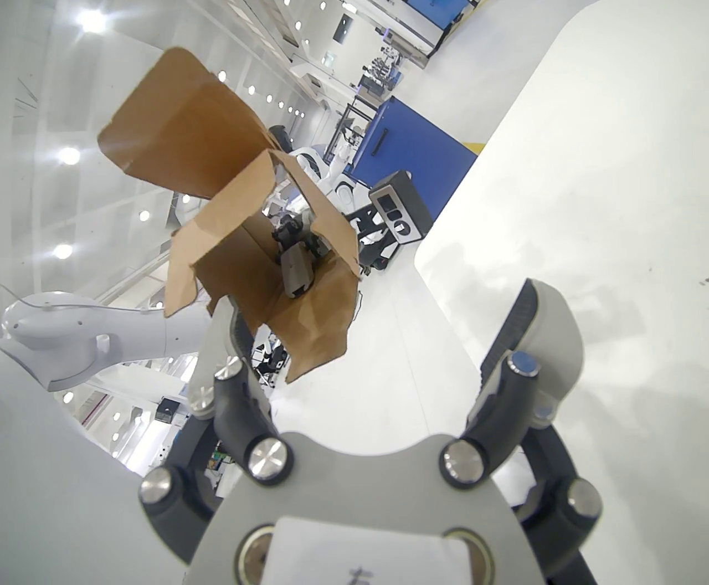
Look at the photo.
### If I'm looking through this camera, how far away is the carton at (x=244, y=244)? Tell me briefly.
Estimated at 21 cm.

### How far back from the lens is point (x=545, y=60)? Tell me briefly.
About 51 cm from the camera.

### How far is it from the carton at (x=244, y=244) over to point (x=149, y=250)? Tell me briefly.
My estimate is 700 cm.

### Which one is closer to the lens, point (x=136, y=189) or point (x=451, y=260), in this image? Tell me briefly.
Point (x=451, y=260) sits closer.

